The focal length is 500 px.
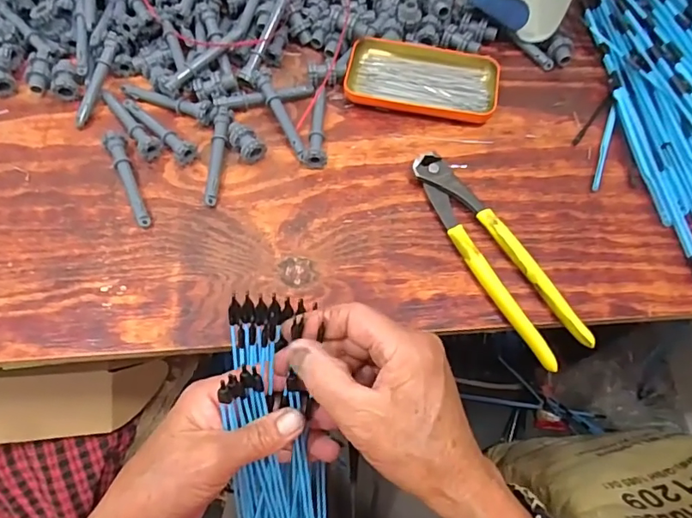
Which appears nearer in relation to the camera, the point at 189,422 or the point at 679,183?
the point at 189,422

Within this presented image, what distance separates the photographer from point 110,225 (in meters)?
0.427

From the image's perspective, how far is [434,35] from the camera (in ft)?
1.715

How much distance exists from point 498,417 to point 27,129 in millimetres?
1031

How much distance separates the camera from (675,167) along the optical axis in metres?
0.459

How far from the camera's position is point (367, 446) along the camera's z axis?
0.864ft

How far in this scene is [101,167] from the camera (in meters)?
0.453

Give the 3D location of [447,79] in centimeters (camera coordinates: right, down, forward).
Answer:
(10.3, -18.2, 50.6)

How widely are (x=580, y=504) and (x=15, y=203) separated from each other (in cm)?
79.2

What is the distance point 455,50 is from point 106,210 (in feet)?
1.234

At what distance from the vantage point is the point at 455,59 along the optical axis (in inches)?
20.20

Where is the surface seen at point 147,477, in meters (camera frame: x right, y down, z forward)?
(-0.112, 0.123, 0.281)

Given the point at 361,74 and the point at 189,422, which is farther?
the point at 361,74

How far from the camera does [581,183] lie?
18.16 inches

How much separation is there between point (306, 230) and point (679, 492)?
71.2 cm

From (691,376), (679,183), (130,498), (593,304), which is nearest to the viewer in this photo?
(130,498)

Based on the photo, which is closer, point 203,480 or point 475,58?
point 203,480

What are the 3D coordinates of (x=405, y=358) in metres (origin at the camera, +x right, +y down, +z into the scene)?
(0.032, 0.054, 0.271)

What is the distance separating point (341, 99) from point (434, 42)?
120 millimetres

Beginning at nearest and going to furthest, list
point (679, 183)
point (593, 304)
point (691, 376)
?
point (593, 304)
point (679, 183)
point (691, 376)

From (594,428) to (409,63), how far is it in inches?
36.99

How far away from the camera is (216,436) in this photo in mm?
295

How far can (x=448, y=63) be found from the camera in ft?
1.689
